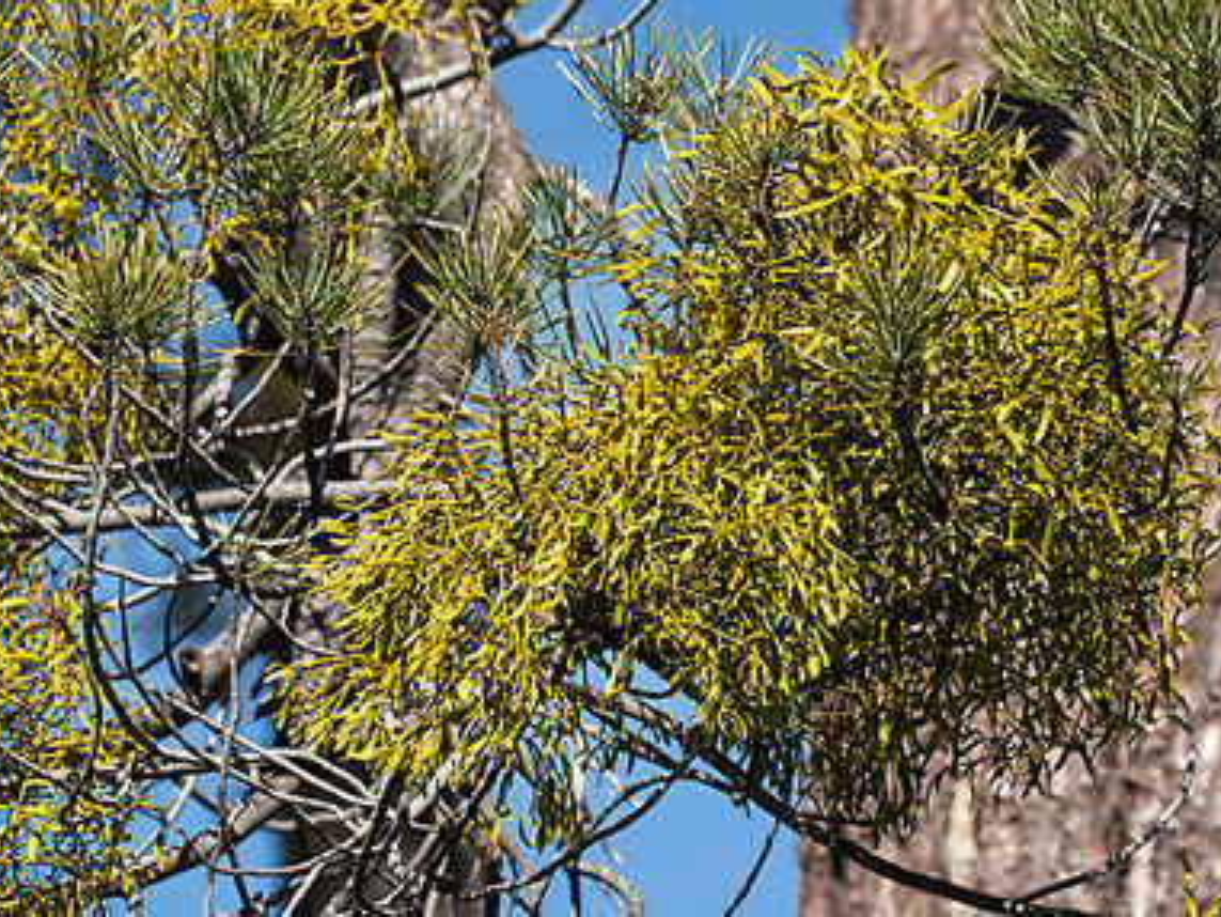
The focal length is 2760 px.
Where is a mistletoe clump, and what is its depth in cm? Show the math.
Pixel: (796, 488)
Edge pixels: (290, 719), (1161, 315)
Span in the image = √((1161 − 290)² + (719 − 315)²) = 960 px
True span ≈ 50.1 cm
Distance from the camera = focal length × true span / span in the image = 2760 × 50.1 / 960 = 144.0 cm
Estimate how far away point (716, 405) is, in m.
1.400
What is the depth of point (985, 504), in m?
1.433
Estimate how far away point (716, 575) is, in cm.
141.1
